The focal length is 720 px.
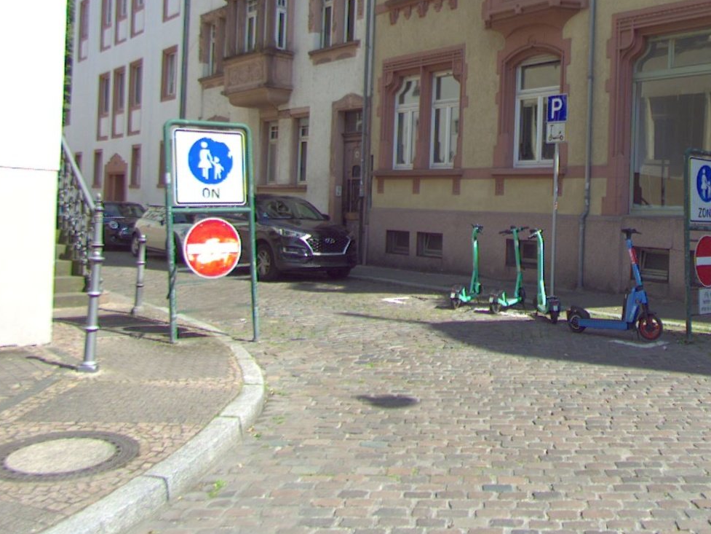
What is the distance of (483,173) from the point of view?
45.5 feet

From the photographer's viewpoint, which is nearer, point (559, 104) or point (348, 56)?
point (559, 104)

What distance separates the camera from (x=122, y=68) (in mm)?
30751

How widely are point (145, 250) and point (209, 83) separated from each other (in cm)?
1576

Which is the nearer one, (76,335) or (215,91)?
(76,335)

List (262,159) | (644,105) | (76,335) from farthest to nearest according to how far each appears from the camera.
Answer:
(262,159) > (644,105) > (76,335)

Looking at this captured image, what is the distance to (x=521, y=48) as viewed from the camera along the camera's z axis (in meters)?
13.0

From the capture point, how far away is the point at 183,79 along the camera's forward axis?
25.1 metres

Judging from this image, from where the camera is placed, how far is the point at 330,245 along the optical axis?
1405 cm

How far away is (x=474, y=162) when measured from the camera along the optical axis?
554 inches

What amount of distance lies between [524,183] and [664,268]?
10.4 feet

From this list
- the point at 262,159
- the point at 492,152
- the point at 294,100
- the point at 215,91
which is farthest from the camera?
the point at 215,91

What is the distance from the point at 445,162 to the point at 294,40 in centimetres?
676

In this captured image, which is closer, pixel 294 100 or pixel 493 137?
pixel 493 137

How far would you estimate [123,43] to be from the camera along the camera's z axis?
30.6m

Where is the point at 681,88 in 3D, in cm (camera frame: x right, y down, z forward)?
(623, -326, 1289)

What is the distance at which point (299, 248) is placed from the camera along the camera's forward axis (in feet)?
44.5

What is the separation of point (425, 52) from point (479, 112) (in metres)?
2.18

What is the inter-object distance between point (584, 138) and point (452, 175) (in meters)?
3.30

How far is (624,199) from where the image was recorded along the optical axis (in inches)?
447

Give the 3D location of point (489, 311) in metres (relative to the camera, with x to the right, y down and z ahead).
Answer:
(1.92, 0.62, 10.27)

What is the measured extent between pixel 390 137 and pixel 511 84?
3.81 m

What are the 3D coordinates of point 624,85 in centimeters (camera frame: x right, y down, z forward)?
(444, -287, 1127)
